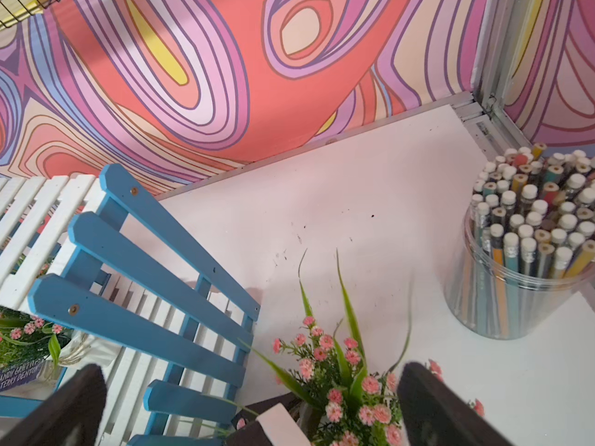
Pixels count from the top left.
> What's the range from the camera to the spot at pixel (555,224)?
0.221 metres
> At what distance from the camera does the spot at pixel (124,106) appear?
0.481 metres
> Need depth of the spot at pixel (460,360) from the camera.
0.361 metres
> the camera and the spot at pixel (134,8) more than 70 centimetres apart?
No
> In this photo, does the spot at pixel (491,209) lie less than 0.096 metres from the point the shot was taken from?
No
